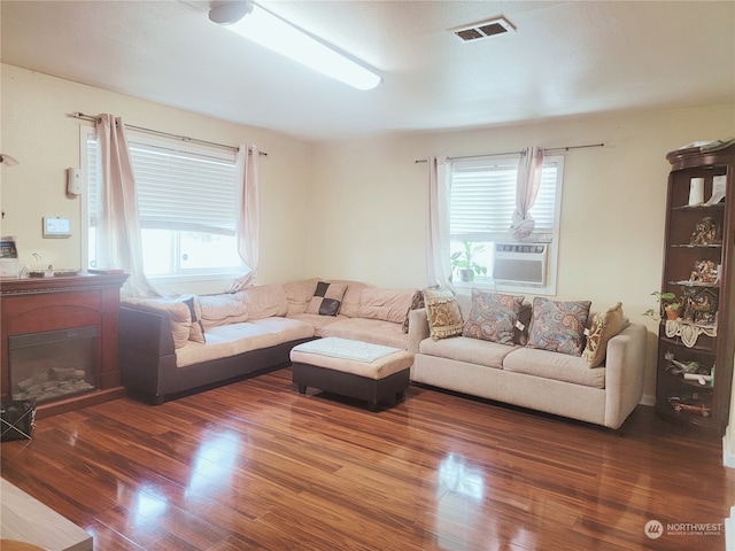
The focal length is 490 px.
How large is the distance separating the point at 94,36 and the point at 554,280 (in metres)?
4.21

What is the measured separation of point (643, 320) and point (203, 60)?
416 cm

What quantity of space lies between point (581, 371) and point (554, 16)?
247cm

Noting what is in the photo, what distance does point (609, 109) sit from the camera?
426 centimetres

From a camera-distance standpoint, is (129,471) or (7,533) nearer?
(7,533)

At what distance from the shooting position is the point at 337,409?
3.98m

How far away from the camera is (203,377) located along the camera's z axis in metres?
4.21

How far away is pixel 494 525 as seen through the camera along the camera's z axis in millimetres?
2424

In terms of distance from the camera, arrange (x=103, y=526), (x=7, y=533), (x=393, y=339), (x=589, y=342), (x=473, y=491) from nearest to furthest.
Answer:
1. (x=7, y=533)
2. (x=103, y=526)
3. (x=473, y=491)
4. (x=589, y=342)
5. (x=393, y=339)

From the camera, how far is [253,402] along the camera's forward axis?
411cm

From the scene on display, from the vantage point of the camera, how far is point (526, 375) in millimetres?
3963

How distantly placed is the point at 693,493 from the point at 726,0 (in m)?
2.58

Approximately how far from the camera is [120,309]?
415 cm

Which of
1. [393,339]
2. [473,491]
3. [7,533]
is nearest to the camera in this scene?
[7,533]

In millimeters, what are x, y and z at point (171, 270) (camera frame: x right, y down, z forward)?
(-1977, -52, 4980)

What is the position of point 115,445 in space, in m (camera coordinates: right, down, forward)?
(-1.62, 1.09, 3.17)

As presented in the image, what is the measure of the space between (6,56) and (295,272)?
3710 mm

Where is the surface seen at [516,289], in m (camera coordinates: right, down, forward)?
(1.52, 0.15, 5.03)

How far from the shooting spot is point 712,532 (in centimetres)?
243

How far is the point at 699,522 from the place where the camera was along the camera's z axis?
8.23 feet

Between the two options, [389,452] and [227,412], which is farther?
[227,412]

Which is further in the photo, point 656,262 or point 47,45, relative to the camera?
point 656,262

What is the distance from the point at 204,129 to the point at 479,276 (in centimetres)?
325
